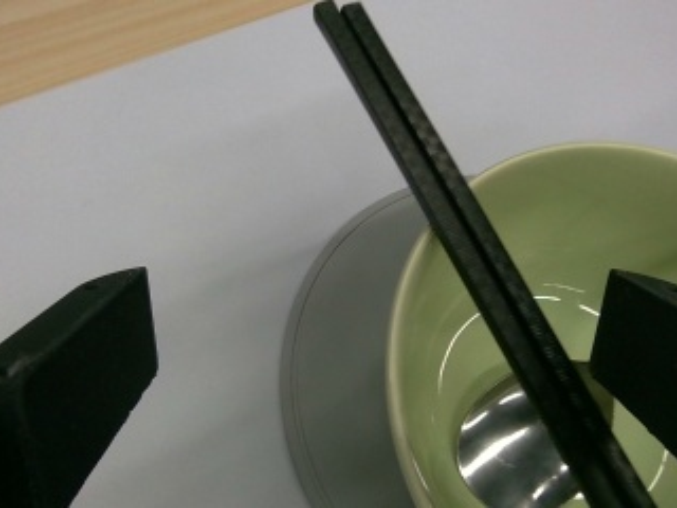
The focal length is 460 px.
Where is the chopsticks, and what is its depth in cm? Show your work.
Pixel: (474, 255)
Opposite edges: (458, 271), (502, 246)
Apparent size = sqrt((502 - 458)^2 + (271 - 246)^2) = 51 px
Actual size: about 1.0 cm
Distance = focal length * actual size / apparent size = 460 * 1.0 / 51 = 9.0 cm
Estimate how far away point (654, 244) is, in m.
0.14
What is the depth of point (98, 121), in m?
0.20
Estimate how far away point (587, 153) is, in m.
0.12
